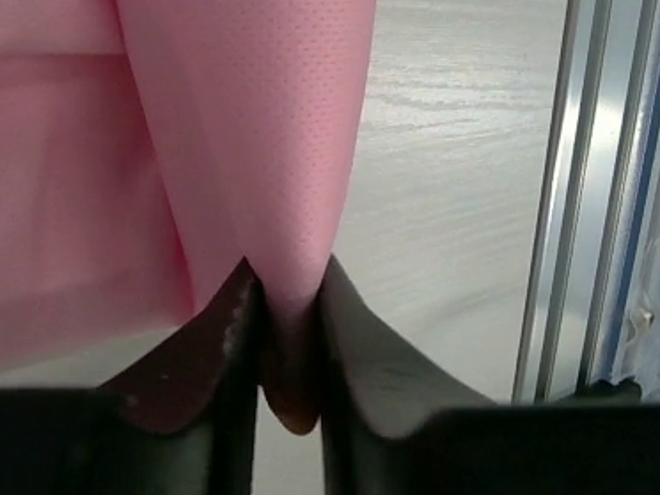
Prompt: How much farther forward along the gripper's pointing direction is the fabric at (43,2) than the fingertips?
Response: That'd be 3.1 centimetres.

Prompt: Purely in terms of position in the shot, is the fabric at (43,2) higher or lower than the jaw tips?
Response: In the shot, the fabric at (43,2) appears higher than the jaw tips.

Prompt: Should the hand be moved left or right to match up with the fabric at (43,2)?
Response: From what I can see, left.

